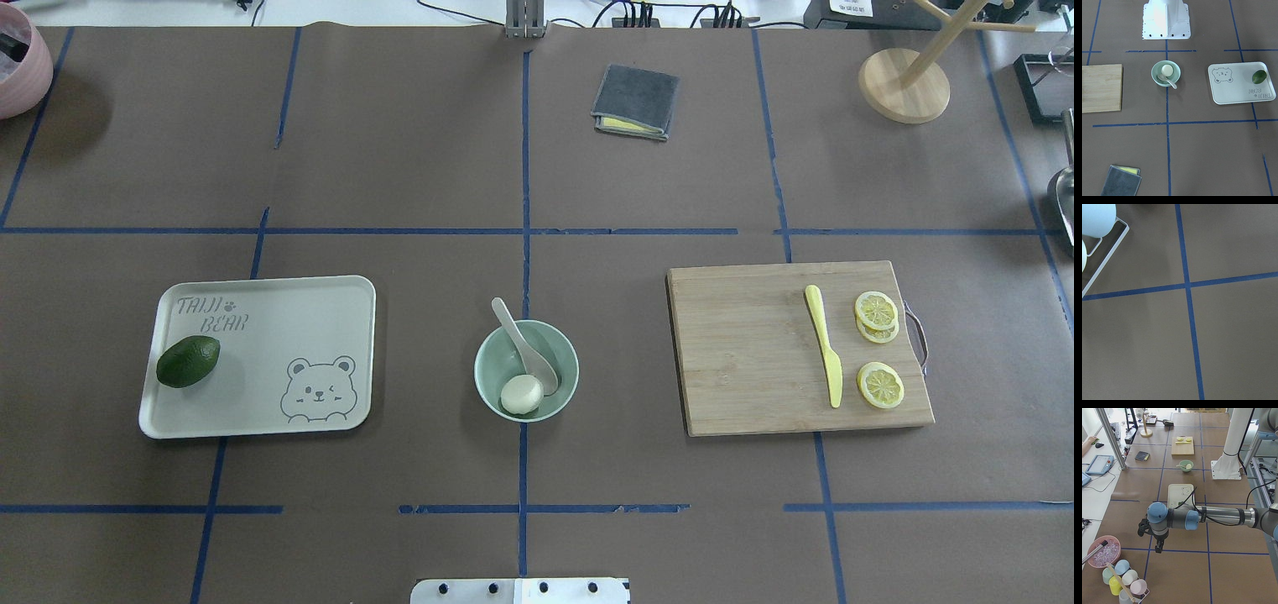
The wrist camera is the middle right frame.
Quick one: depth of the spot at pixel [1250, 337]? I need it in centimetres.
~36.8 cm.
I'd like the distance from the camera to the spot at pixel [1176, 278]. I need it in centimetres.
~36.7 cm.
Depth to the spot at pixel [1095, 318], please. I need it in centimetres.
~36.0 cm.
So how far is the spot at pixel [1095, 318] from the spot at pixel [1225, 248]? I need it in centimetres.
~28.4 cm.
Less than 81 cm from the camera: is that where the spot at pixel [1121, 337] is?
Yes.
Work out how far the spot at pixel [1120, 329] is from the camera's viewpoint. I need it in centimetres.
~36.1 cm.
